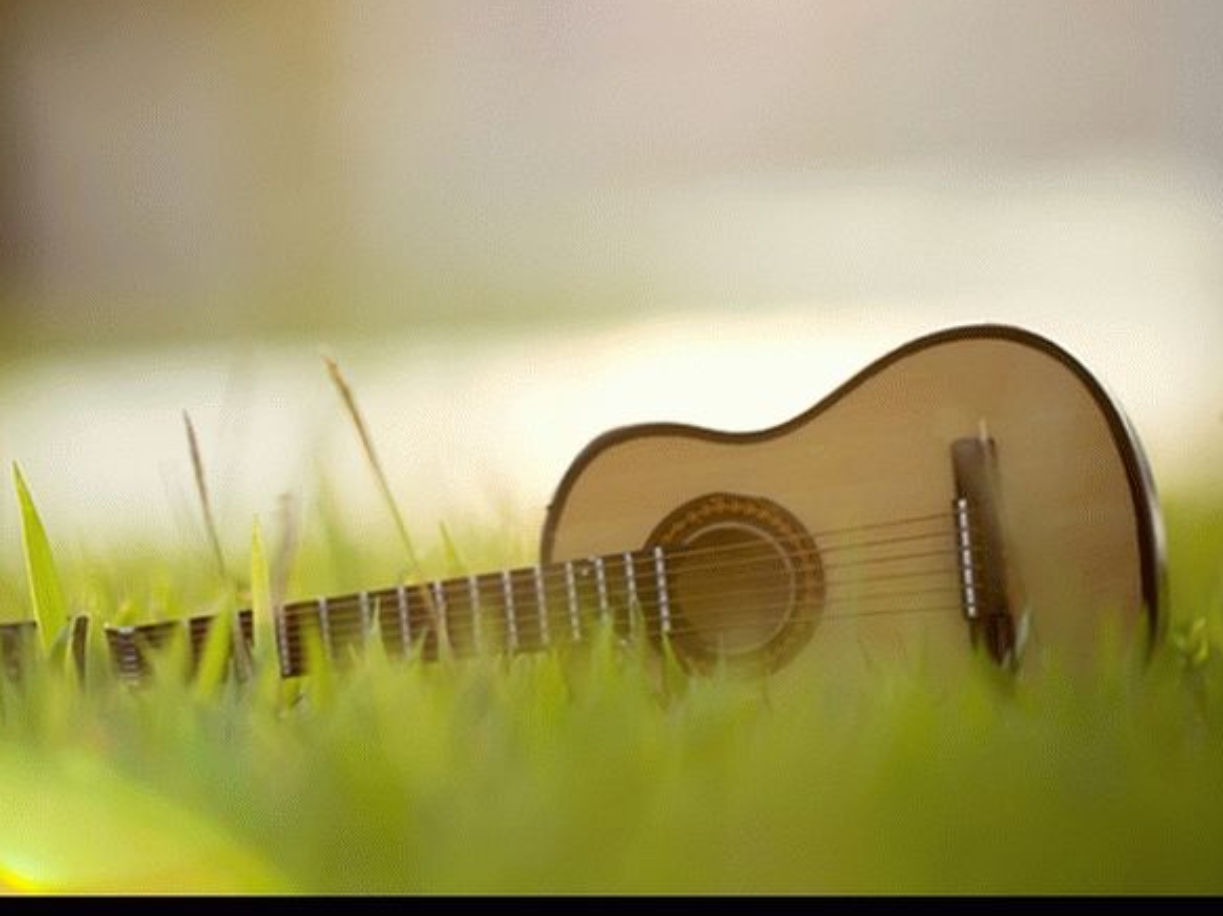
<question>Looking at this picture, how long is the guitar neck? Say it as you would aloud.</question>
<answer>four inches</answer>
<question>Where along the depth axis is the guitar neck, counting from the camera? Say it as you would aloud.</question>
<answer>nineteen inches</answer>
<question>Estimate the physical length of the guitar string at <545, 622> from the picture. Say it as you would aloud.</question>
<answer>five inches</answer>
